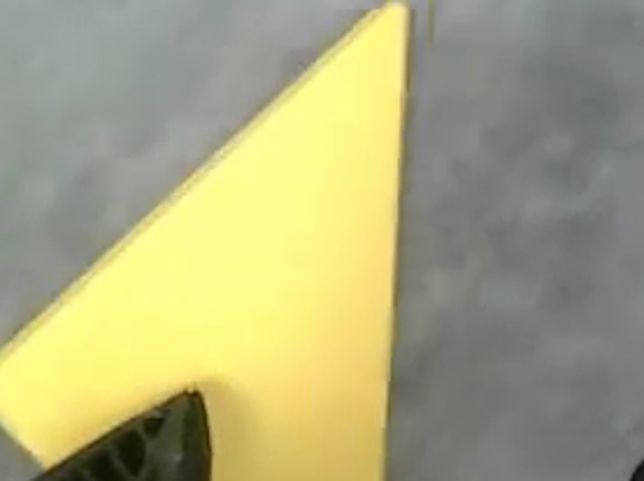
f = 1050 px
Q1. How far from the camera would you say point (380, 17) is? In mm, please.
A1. 123 mm.

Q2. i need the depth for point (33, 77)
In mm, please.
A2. 112 mm.

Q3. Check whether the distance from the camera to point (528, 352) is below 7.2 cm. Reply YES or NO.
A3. NO.

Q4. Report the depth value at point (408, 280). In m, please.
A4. 0.13 m.

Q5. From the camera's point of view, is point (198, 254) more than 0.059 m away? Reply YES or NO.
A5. YES.

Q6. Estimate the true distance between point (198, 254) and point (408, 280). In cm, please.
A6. 3 cm.

